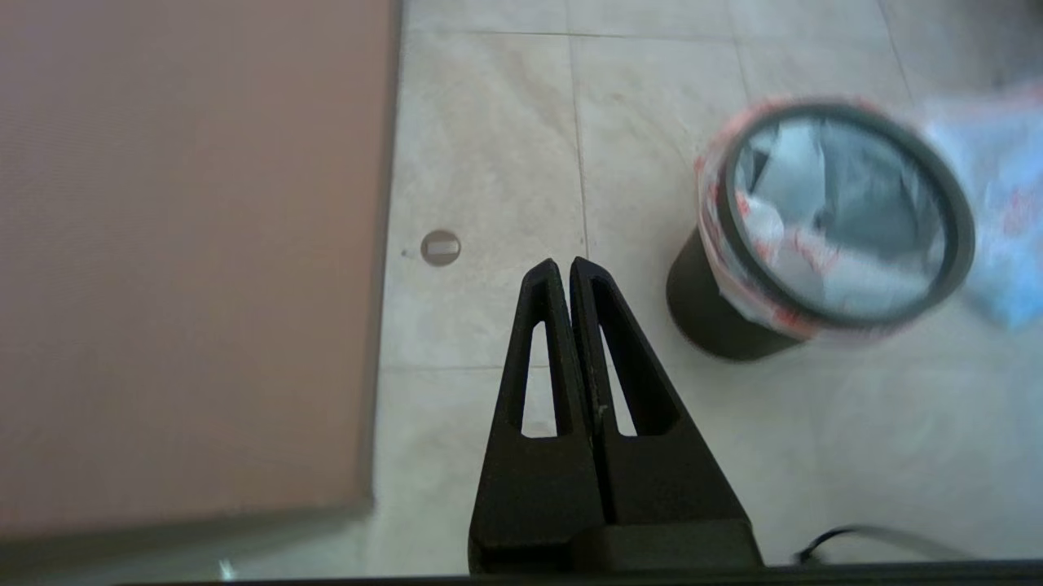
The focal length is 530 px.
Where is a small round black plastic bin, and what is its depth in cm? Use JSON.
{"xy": [740, 340], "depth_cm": 66.2}
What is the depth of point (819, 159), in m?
0.585
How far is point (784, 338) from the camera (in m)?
0.623
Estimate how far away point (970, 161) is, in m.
0.725
